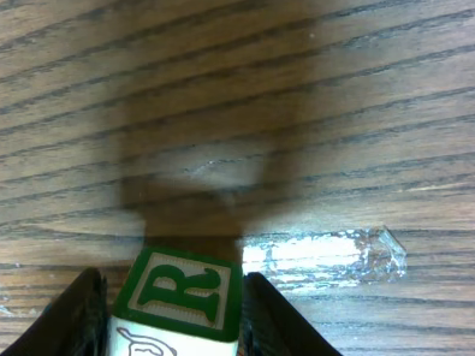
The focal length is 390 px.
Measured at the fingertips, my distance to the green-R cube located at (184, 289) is 0.2 in.
